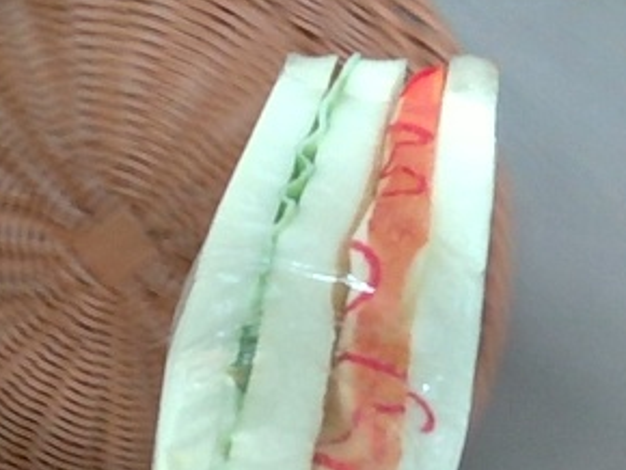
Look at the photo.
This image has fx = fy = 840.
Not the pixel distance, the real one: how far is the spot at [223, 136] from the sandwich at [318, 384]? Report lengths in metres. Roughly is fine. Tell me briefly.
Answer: The spot at [223, 136] and the sandwich at [318, 384] are 0.21 m apart.
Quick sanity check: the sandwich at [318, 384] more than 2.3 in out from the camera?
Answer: yes
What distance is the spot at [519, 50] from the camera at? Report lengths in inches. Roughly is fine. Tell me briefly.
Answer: Relative to the camera, the spot at [519, 50] sits at a depth of 13 in.
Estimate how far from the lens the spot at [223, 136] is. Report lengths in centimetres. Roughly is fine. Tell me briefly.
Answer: Along the camera's viewing axis, the spot at [223, 136] is 33 cm out.
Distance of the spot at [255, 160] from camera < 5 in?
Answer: no
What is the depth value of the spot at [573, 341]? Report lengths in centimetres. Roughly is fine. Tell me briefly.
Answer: The spot at [573, 341] lies at roughly 34 cm from the camera.
